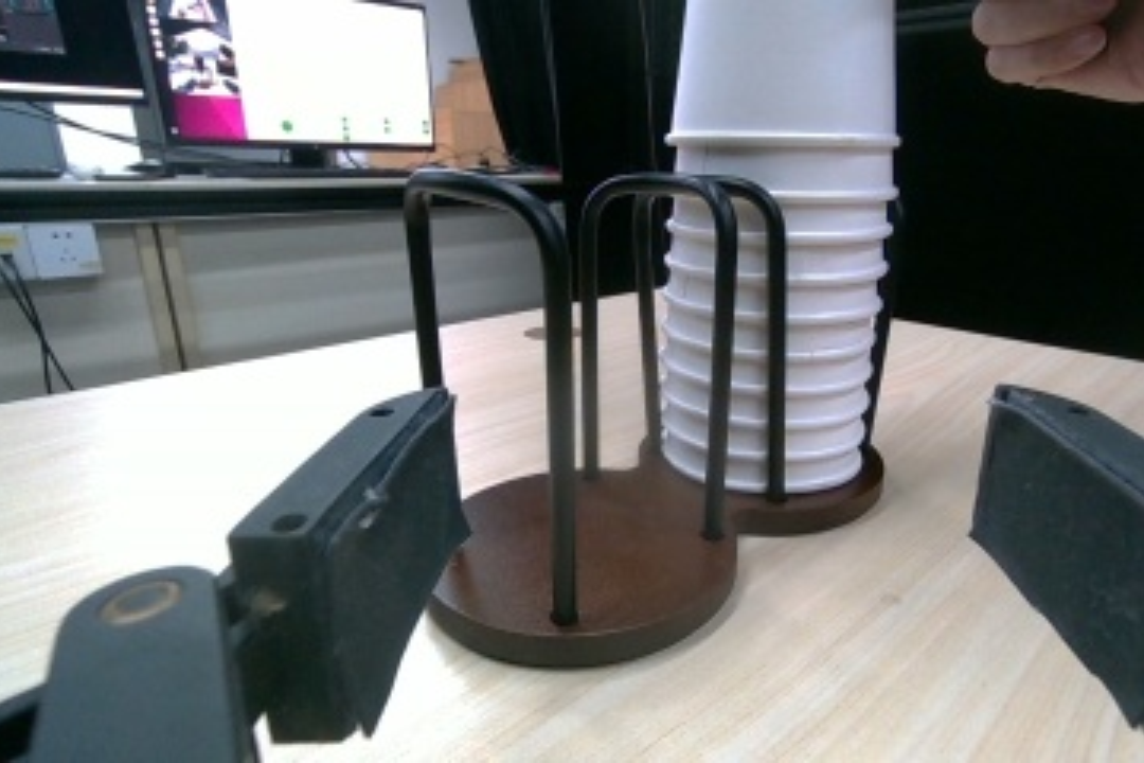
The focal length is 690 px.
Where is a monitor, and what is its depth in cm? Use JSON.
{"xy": [293, 74], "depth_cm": 158.0}
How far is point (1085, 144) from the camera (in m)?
0.721
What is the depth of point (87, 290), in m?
1.173
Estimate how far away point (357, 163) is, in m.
1.770
